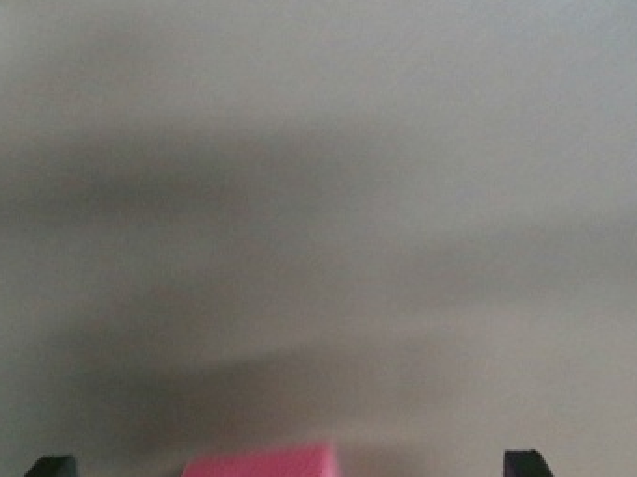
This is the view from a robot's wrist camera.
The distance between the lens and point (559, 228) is 260 mm.
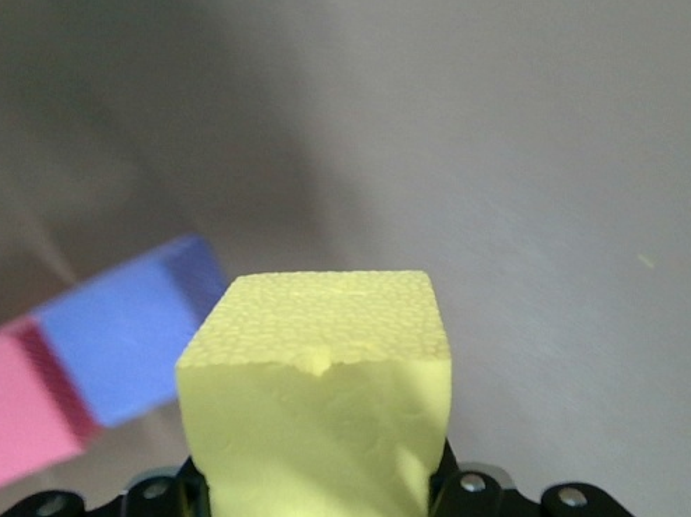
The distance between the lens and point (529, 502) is 108 mm.
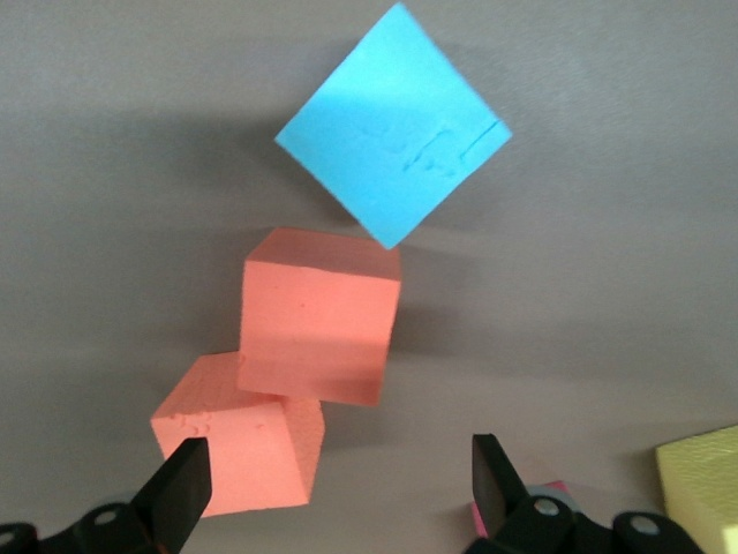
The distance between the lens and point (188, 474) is 125 mm.
